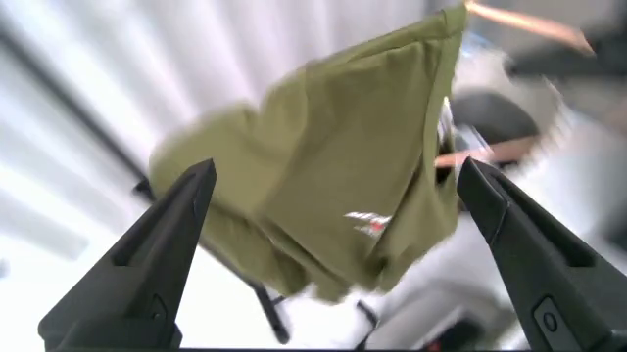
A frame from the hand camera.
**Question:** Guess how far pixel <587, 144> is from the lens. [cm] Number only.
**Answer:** 129.3

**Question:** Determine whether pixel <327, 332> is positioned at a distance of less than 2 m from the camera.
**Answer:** yep

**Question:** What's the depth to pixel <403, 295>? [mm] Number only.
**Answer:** 1098

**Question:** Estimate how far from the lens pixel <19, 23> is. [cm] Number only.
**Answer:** 80.7

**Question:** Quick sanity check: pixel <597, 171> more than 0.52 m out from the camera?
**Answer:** yep

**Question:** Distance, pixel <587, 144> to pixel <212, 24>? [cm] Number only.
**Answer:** 152.5

